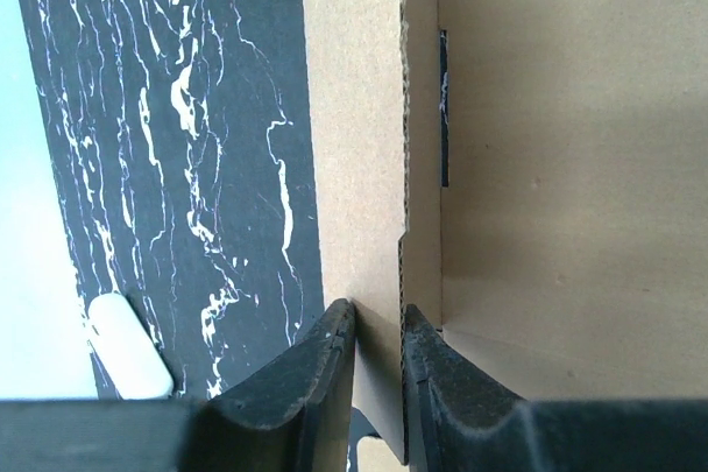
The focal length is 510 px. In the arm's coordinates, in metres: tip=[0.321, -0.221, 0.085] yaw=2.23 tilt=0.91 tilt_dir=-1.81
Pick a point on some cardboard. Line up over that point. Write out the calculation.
Cardboard: pixel (666, 202)
Where the gripper would land: (482, 271)
Gap right in the image ≈ 0.063 m
Gap up in the image ≈ 0.032 m
Image right, in the arm's axes = (cos(yaw), sin(yaw)) = (cos(2.23), sin(2.23)) = (-0.612, 0.790)
Image up, in the arm's axes = (-sin(yaw), cos(yaw)) = (-0.790, -0.612)
Move = gap right · image right + gap up · image up = 0.063 · (-0.612, 0.790) + 0.032 · (-0.790, -0.612) = (-0.064, 0.030) m
Goal = tip + move = (0.321, -0.221) + (-0.064, 0.030) = (0.257, -0.191) m
Length of the move = √((-0.064)² + 0.030²) = 0.071 m
Already lined up (within 0.02 m)? 0.071 ≥ 0.02, so no
